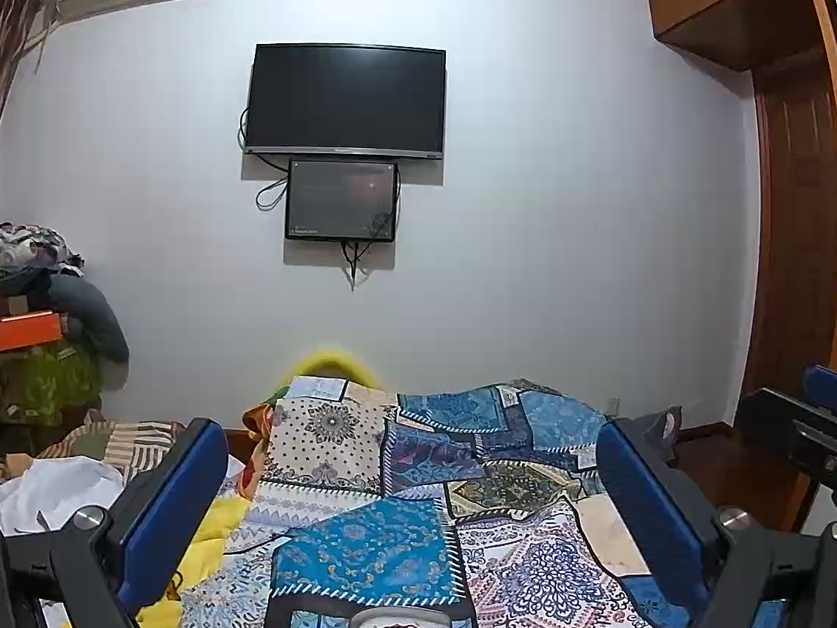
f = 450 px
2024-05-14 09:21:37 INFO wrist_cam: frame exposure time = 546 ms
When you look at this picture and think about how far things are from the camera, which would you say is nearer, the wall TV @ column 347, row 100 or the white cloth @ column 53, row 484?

The white cloth

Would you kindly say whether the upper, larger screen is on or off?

It appears off.

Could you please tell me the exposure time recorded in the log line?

The recorded exposure time is 546 ms.

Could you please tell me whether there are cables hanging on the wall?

Yes, there are.

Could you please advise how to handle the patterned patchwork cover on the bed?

Grip an edge and lift gently.

